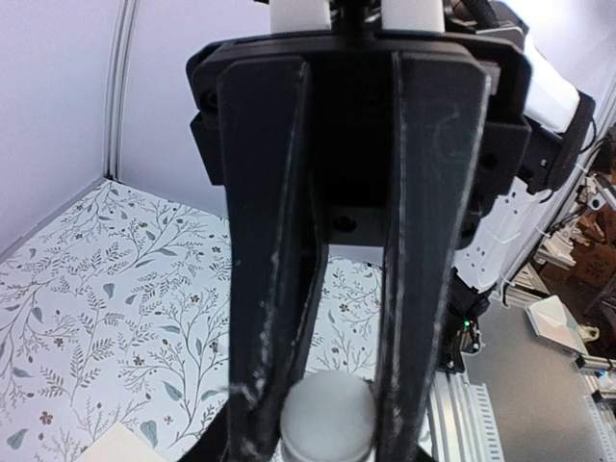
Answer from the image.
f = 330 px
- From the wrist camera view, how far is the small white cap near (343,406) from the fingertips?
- 4.5 centimetres
